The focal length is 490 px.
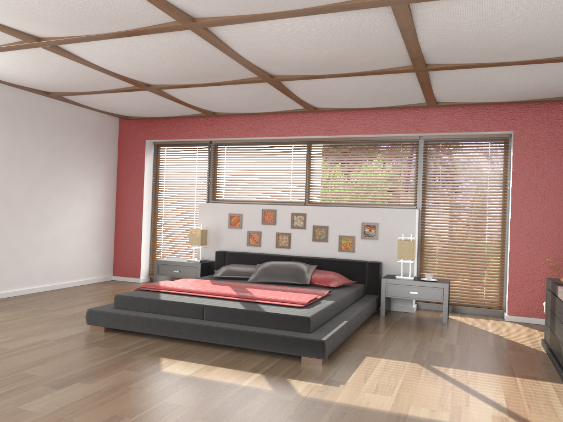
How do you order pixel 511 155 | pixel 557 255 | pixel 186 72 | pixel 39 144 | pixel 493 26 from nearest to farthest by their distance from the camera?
pixel 493 26
pixel 186 72
pixel 557 255
pixel 511 155
pixel 39 144

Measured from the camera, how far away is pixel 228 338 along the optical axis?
3.77 metres

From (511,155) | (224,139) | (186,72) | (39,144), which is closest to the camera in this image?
(186,72)

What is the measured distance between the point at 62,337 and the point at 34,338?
0.69 feet

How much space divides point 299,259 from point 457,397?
315 centimetres

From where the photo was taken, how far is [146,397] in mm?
2807

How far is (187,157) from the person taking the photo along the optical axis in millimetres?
7120

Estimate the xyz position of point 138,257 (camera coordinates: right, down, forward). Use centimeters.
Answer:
(-210, 69, 718)

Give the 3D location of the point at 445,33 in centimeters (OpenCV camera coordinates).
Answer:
(111, -120, 330)

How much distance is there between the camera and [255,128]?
6536 mm

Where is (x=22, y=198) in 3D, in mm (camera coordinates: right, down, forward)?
(-3093, -154, 5817)

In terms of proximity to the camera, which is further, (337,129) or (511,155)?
(337,129)

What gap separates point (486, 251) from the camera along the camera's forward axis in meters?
5.70

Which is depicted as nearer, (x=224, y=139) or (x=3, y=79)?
(x=3, y=79)

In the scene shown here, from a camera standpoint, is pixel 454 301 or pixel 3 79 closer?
pixel 3 79

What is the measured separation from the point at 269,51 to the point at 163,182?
12.9ft

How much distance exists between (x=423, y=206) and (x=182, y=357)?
11.7 ft

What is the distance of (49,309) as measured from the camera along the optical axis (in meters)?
5.11

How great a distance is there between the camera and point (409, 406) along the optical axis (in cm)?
281

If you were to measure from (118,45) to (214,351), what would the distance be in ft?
8.20

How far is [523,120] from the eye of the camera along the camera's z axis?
5369 mm

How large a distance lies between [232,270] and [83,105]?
9.33 ft

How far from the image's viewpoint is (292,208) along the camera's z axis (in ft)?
20.4
